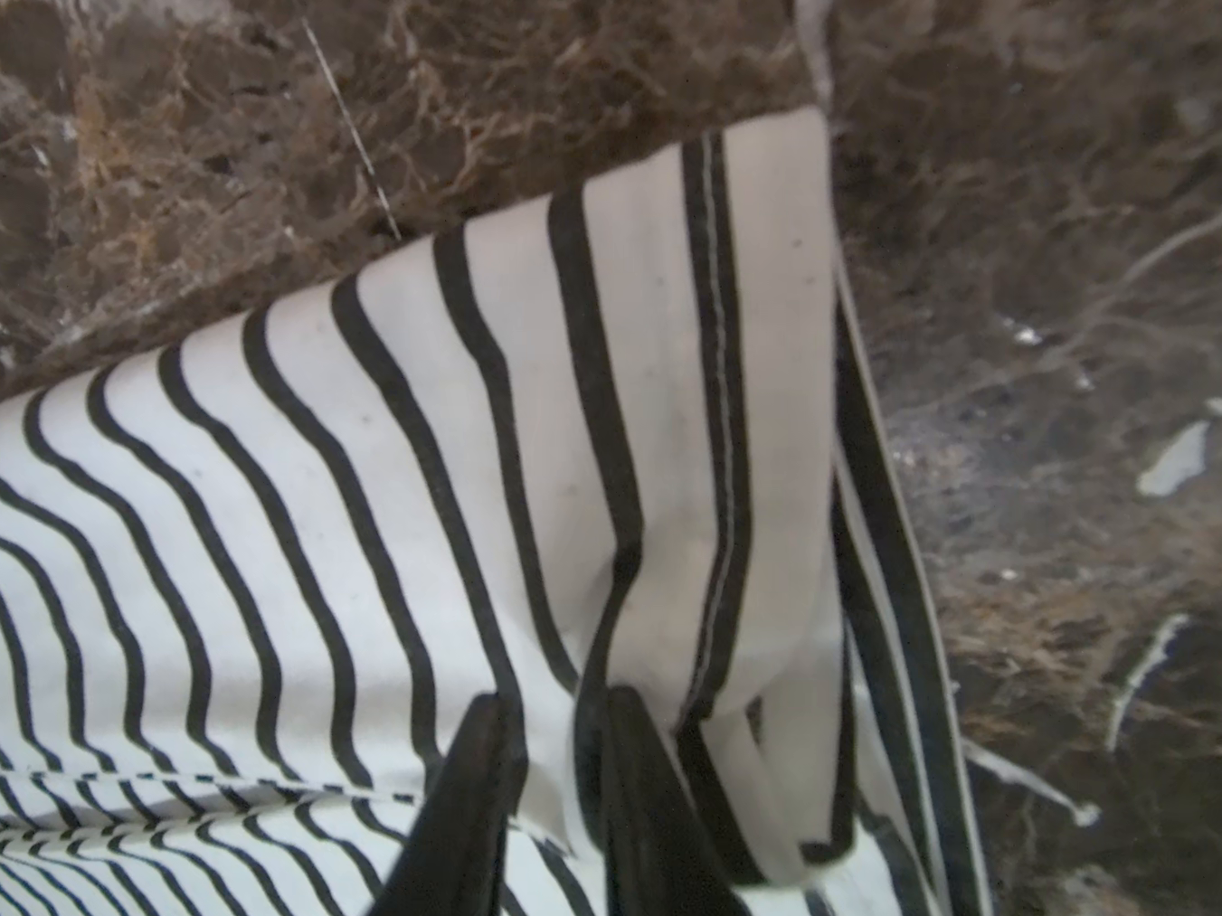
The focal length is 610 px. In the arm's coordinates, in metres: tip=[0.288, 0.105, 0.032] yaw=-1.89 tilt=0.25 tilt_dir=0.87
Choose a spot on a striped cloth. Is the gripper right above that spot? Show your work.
Striped cloth: pixel (95, 650)
Where the gripper would land: (571, 673)
Gap right in the picture: about -0.114 m
Gap up in the picture: about -0.025 m, ignoring height (the point only appears above the landing spot because of the viewpoint)
Picture right, in the arm's axes = (cos(yaw), sin(yaw)) = (cos(-1.89), sin(-1.89)) = (-0.314, -0.949)
Picture up, in the arm's axes = (-sin(yaw), cos(yaw)) = (0.949, -0.314)
Move = gap right * picture right + gap up * picture up = -0.114 * (-0.314, -0.949) + (-0.025) * (0.949, -0.314) = (0.012, 0.116) m
Goal = tip + move = (0.288, 0.105) + (0.012, 0.116) = (0.300, 0.221) m
Distance to move = sqrt(0.012^2 + 0.116^2) = 0.117 m
Lined up (within 0.02 m)? 0.117 >= 0.02, so no
